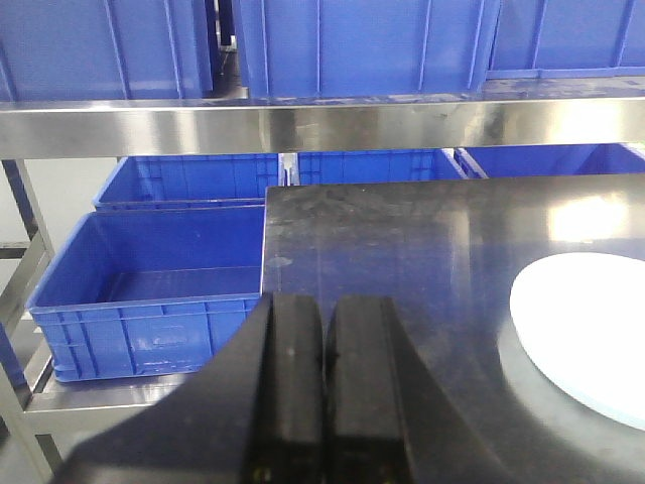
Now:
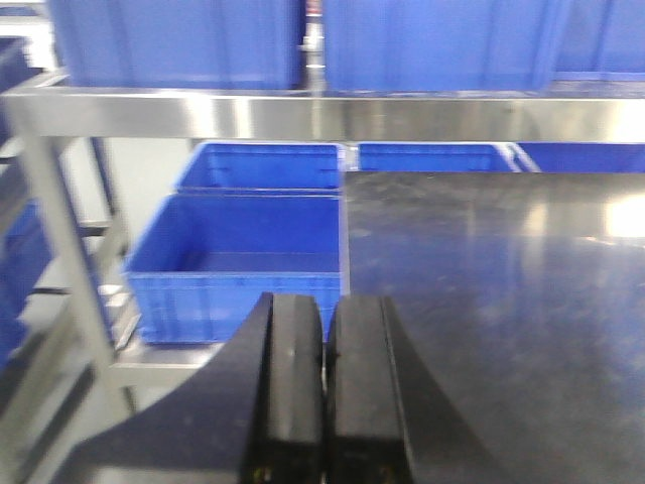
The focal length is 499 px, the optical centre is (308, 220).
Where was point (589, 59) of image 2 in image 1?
[523, 57]
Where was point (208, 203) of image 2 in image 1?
[133, 219]
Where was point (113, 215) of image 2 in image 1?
[31, 234]
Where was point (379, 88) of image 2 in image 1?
[303, 94]
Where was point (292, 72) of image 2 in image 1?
[205, 78]
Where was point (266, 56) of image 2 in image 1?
[174, 61]
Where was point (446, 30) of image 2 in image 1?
[373, 30]
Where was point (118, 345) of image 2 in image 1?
[32, 387]
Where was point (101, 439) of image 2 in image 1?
on the gripper
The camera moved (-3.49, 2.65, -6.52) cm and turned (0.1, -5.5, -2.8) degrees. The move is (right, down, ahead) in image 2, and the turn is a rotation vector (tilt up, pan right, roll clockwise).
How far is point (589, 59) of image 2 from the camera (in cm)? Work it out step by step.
Same point in image 1: (523, 57)
Lens distortion: small
With the camera's turn undone = (523, 57) rotated by (-0.1, 5.5, 2.8) degrees = (591, 62)
Shift in y = 62 - 59 = 3 px, too small to triangulate
Depth: about 76.6 cm
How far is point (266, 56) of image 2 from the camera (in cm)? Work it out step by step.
Same point in image 1: (174, 61)
Lens distortion: small
With the camera's turn undone = (174, 61) rotated by (-0.1, 5.5, 2.8) degrees = (232, 60)
Shift in x = 232 - 266 = -34 px
Pixels from centre = 232 - 308 = -76 px
Depth = (focal length * move right - pixels from centre * move ahead) / shift = (499 * (-3.49) - (-76) * (-6.52)) / (-34) = (-1741.51 - 495.52) / (-34) = -2237.03 / (-34) = 65.8 cm
